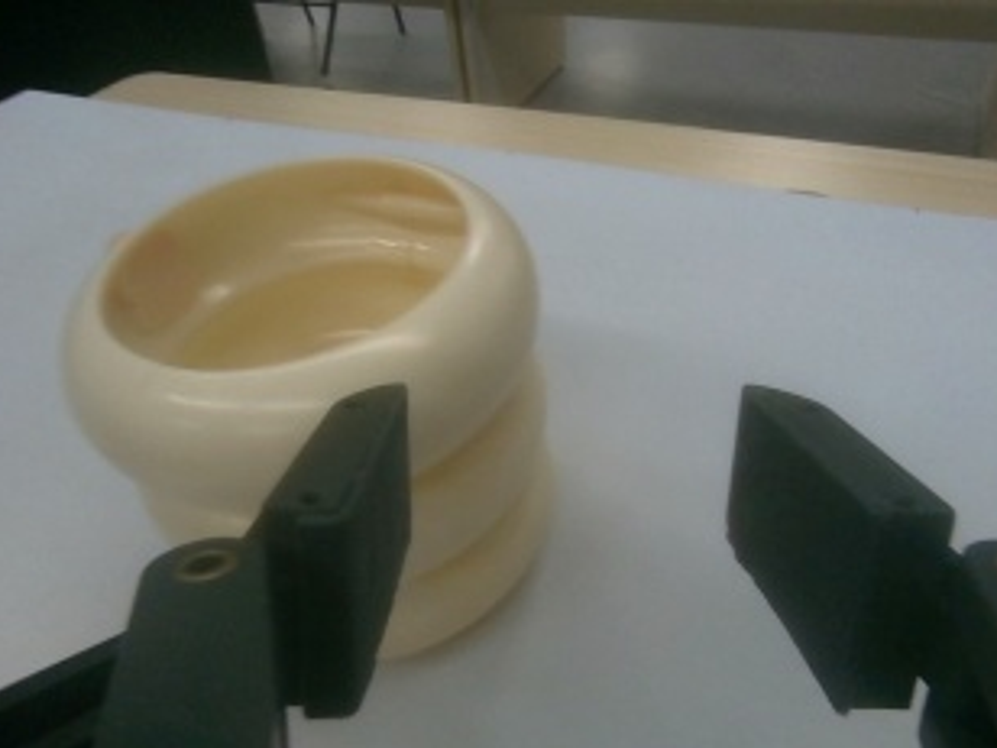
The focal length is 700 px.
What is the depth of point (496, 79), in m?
1.719
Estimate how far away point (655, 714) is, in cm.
17.1
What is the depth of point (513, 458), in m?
0.160
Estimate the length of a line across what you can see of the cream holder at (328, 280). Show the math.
Physical size ≈ 9.5 cm
Edge pixels: (82, 427), (540, 395)
Size in pixels = sqrt((540 - 82)^2 + (427 - 395)^2) = 459 px
